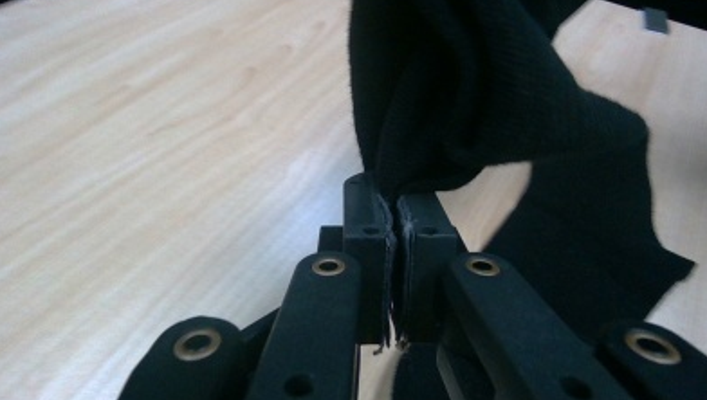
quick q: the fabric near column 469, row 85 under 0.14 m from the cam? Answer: yes
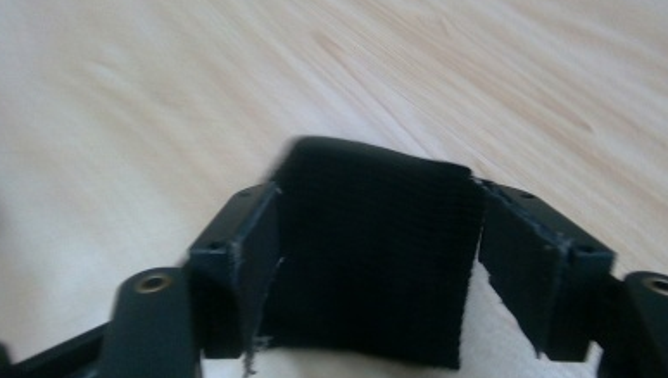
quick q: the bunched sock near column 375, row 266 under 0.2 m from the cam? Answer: yes
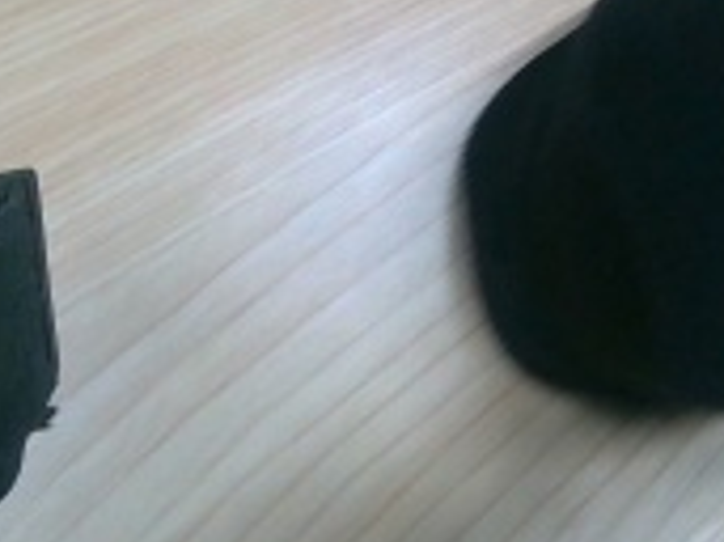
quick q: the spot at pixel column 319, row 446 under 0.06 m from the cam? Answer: no
